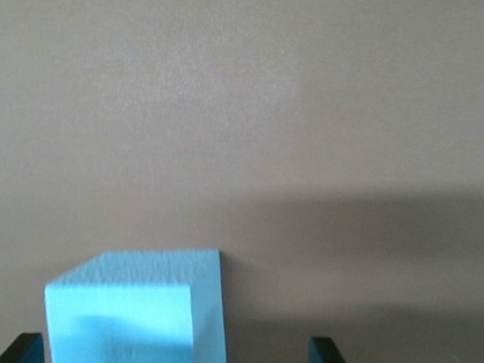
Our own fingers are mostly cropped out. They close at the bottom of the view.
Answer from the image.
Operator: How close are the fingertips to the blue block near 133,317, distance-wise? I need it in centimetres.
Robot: 2.1
